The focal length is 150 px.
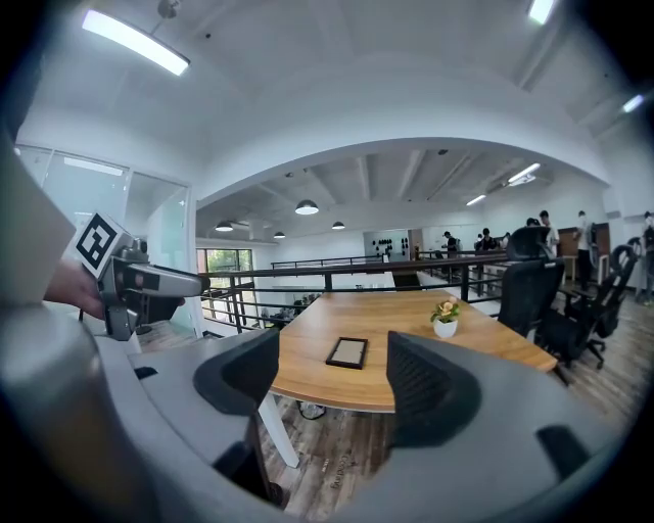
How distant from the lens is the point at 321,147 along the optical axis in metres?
1.372

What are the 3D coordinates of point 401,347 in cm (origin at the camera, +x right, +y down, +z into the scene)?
(4.0, 5.0, 7.4)

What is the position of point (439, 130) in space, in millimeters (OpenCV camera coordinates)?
(1073, -1238, 1040)

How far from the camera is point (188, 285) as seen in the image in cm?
15.4

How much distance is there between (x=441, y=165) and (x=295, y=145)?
13.368 feet

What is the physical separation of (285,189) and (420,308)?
4787mm

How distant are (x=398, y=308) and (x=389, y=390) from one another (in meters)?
0.577

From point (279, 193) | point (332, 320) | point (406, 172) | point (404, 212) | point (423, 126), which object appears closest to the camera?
point (332, 320)

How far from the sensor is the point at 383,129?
119.6 cm

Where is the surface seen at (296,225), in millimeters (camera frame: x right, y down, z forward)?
(-1383, -1422, 6532)

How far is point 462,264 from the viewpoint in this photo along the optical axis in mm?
1095

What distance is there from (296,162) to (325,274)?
1.235 metres

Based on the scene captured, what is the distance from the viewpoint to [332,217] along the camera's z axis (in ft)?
20.581

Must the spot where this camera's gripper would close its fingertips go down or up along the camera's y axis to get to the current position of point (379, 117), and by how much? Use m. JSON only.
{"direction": "up", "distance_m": 1.463}

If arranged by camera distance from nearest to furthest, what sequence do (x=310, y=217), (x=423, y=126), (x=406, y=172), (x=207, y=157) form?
(x=423, y=126) < (x=207, y=157) < (x=406, y=172) < (x=310, y=217)

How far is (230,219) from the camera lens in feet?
15.190

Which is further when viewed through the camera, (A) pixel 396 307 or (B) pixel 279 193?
(B) pixel 279 193

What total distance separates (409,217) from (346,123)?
17.103 ft

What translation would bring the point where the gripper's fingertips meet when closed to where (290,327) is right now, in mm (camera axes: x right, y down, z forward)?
(-175, 278, 583)

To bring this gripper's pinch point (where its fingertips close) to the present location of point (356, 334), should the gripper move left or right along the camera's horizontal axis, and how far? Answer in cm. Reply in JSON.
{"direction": "right", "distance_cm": 11.9}

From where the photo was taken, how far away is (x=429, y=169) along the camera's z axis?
3.492 meters

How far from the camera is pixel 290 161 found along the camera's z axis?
1.485 meters

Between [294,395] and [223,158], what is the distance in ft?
9.044

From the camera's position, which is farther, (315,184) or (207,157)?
(315,184)

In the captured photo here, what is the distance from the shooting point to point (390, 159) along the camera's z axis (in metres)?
3.428

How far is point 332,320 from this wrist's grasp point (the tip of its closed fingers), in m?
0.698

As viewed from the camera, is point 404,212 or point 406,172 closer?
point 406,172
